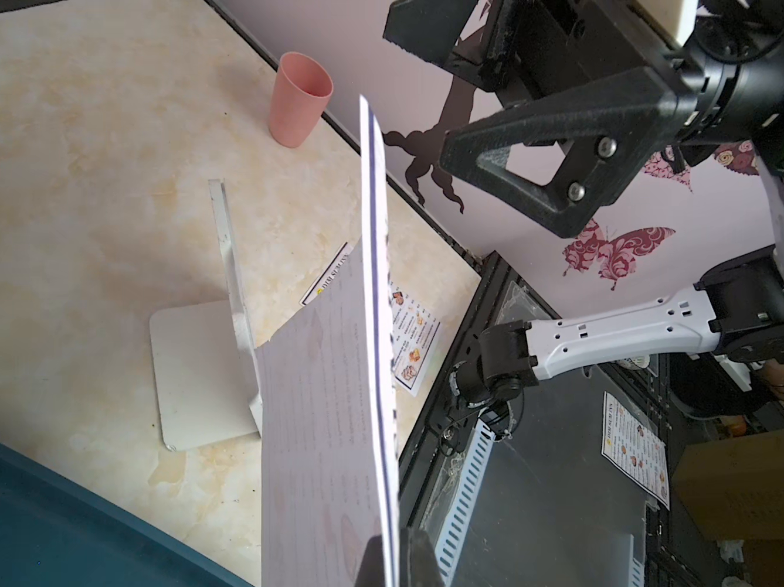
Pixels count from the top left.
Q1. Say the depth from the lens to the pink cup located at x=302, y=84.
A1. 0.593 m.

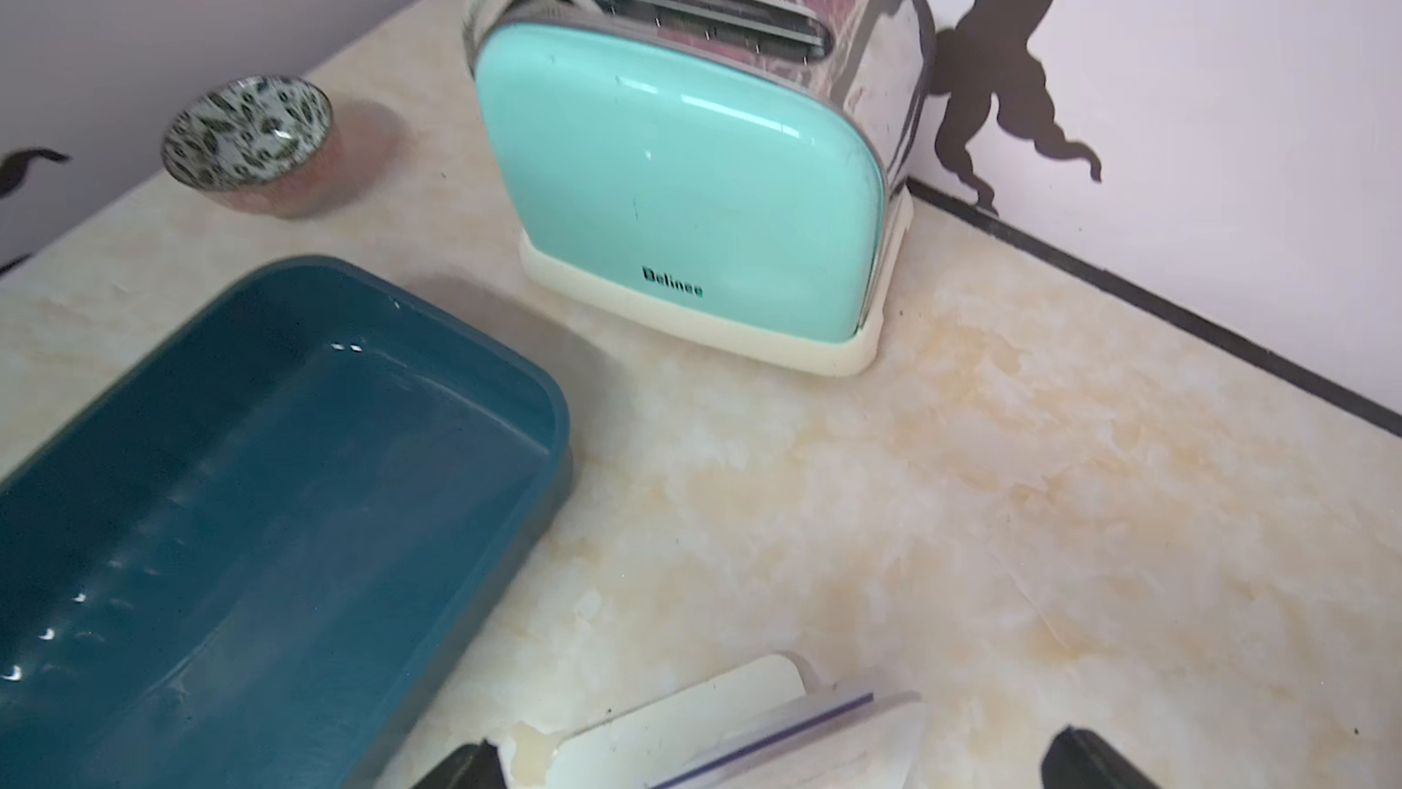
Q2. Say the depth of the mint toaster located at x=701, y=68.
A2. 0.291 m.

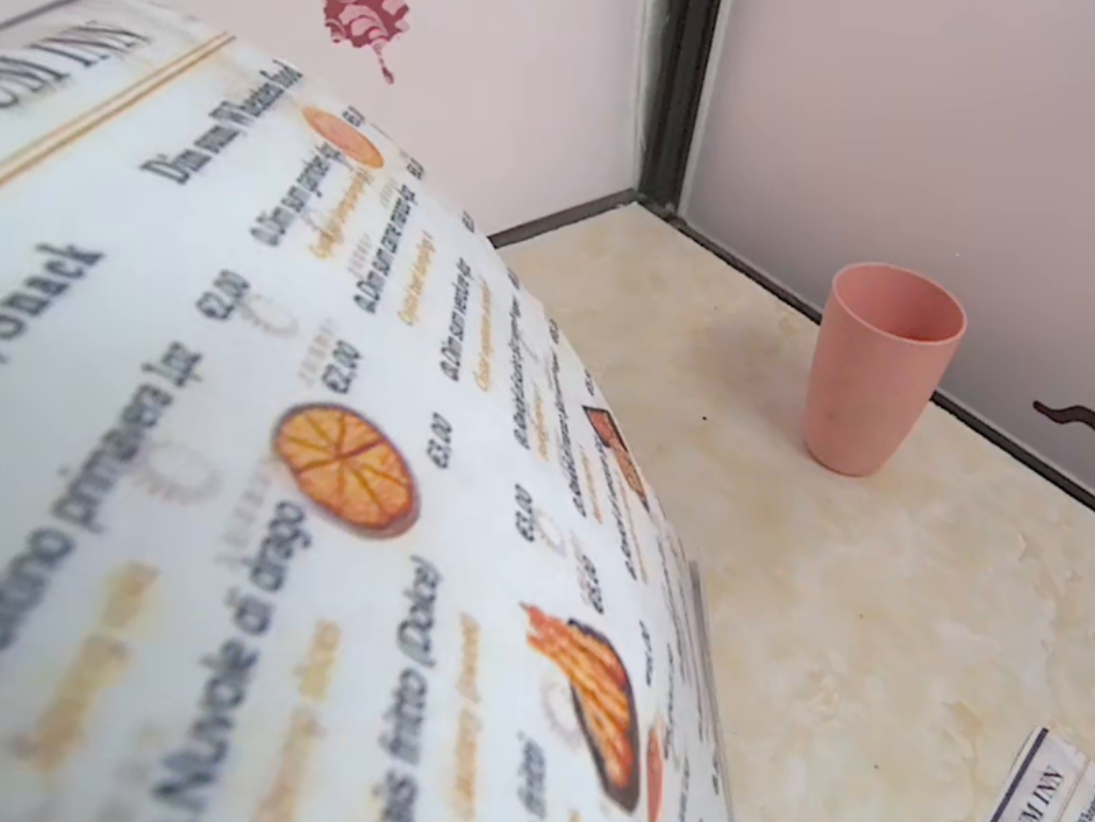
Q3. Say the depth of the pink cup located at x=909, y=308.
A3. 0.547 m.

